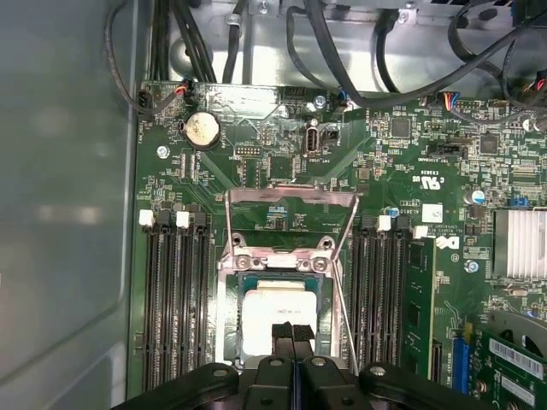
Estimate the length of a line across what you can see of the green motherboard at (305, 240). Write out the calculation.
Actual size ≈ 22.8 cm
Edges: (133, 240), (493, 240)
Size in the image = 493 - 133 = 360 px
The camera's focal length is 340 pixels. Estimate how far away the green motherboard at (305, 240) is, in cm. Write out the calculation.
Depth = focal length × actual size / size in the image = 340 × 22.8 / 360 = 21.5 cm
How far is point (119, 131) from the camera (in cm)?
18.8
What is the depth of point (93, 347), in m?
0.169
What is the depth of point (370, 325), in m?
0.211
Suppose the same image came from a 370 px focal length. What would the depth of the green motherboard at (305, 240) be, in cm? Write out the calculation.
Depth = focal length × actual size / size in the image = 370 × 22.8 / 360 = 23.4 cm
